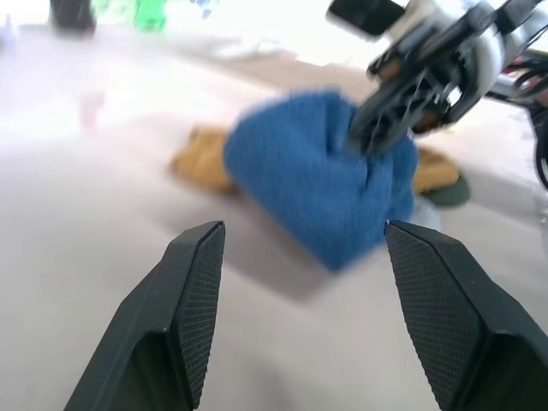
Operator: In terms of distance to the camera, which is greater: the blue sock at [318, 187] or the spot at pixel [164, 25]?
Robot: The spot at pixel [164, 25] lies farther out.
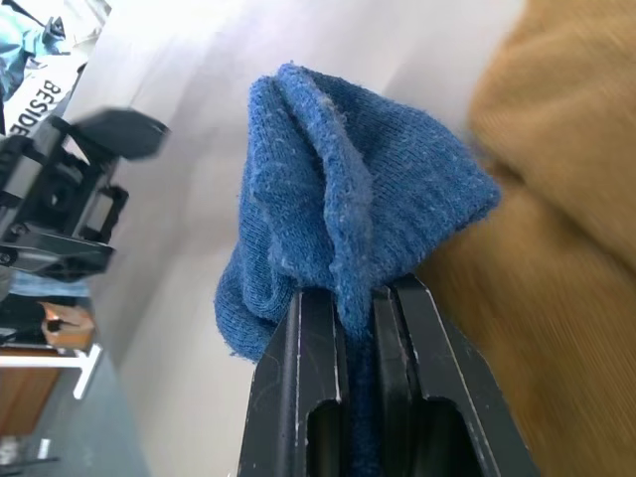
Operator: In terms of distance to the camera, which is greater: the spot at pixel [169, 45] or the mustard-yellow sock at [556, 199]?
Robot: The spot at pixel [169, 45] lies farther out.
